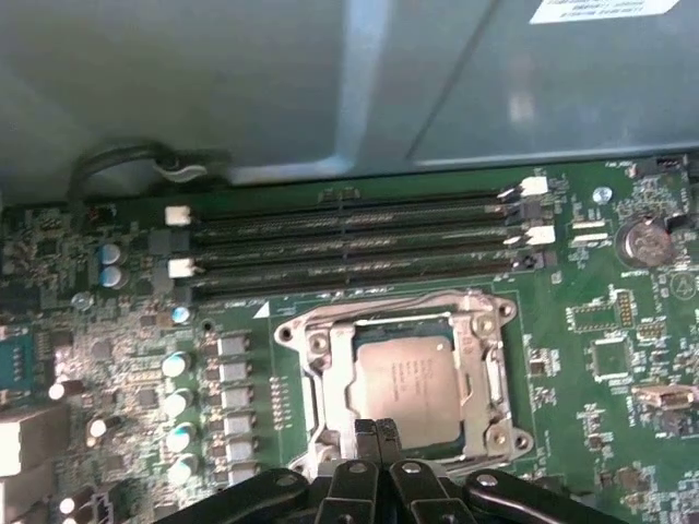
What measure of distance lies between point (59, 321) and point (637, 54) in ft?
0.714

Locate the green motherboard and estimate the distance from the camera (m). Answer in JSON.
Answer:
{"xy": [612, 361], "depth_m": 0.188}

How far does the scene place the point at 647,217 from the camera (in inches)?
7.33

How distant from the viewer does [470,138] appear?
160 millimetres

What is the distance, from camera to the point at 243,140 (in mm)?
150

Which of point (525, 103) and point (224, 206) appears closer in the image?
point (525, 103)

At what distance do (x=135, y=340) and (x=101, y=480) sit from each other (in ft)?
0.186

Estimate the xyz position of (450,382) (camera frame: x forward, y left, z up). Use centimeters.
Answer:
(17.4, -4.1, -4.7)

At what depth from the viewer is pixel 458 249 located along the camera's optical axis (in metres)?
0.185

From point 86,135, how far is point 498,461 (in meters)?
0.190

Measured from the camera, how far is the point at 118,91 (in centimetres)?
11.0

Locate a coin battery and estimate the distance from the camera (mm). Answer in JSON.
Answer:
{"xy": [643, 239], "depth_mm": 188}

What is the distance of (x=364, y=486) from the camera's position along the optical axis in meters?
0.100

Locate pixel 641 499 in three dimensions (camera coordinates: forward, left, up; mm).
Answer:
(183, -125, -100)

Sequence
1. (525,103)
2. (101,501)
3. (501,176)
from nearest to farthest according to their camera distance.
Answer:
(525,103), (101,501), (501,176)

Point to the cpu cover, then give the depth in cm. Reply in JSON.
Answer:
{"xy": [329, 361], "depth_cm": 17.5}

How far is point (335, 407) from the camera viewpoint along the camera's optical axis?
17.2 centimetres

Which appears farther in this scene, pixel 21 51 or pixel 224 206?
pixel 224 206

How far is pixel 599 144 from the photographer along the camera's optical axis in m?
0.181

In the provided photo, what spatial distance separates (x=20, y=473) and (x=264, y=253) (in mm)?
112
